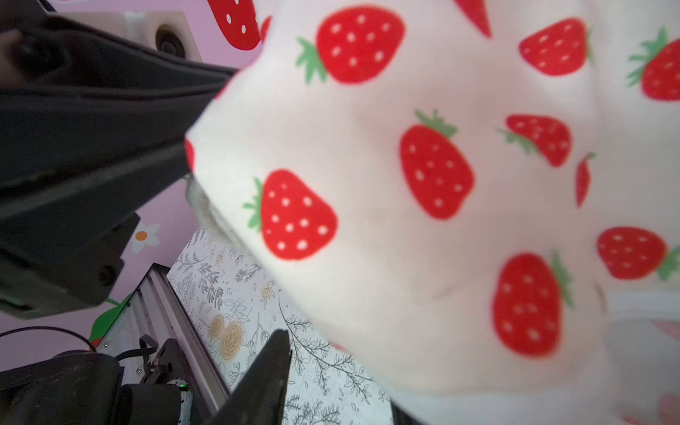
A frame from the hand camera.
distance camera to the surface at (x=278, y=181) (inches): 2
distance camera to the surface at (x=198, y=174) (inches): 2
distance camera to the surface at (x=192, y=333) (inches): 13
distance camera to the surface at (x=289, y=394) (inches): 9
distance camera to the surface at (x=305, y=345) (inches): 9
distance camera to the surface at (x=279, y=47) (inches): 2
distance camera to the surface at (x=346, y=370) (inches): 8
